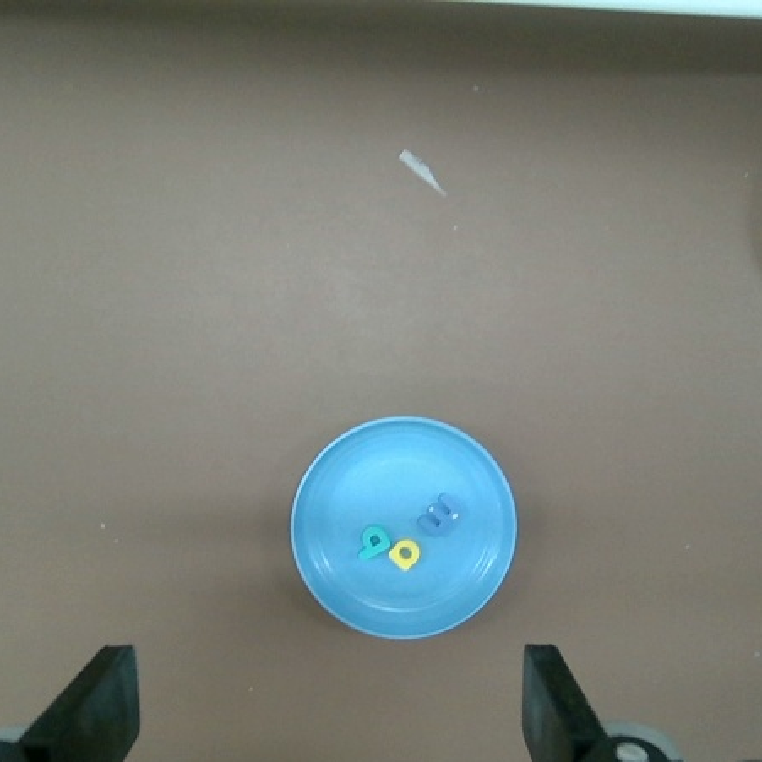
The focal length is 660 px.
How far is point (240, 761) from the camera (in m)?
0.603
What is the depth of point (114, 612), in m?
0.593
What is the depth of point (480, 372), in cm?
59.4
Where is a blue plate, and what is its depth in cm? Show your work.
Pixel: (411, 482)
Endpoints: (291, 527), (516, 527)
Span in the image = 516 - 291 = 225 px
Real span ≈ 19.7 cm
Distance = focal length * real span / span in the image = 660 * 19.7 / 225 = 57.8 cm
